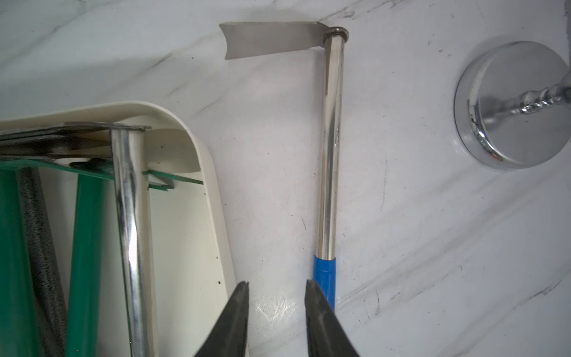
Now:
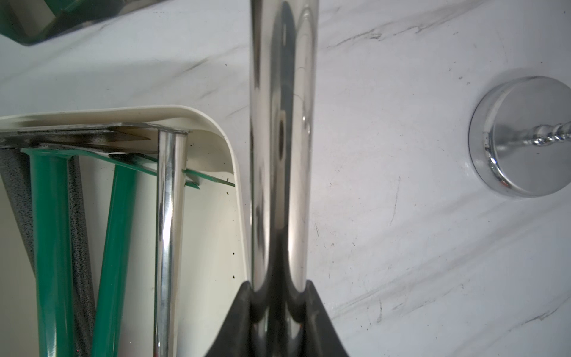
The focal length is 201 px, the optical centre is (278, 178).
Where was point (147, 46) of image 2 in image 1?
[106, 45]
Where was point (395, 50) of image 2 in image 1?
[371, 27]
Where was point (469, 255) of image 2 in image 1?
[465, 235]
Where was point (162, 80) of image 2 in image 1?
[125, 80]
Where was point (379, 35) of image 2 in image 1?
[353, 13]
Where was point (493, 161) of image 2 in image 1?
[482, 134]
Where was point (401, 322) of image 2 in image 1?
[401, 312]
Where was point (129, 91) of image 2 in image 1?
[91, 95]
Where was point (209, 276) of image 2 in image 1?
[193, 284]
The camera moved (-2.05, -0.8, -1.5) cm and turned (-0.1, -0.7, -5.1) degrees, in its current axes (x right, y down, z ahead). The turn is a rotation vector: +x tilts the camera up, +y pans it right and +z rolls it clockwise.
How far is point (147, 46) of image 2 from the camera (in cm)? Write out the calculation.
In image 1: (106, 45)
Lens distortion: small, but non-square pixels can throw off triangulation
Depth by eye: about 25.2 cm
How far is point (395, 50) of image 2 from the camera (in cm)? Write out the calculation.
In image 1: (371, 27)
Lens distortion: small, but non-square pixels can throw off triangulation
Depth by eye: about 27.1 cm
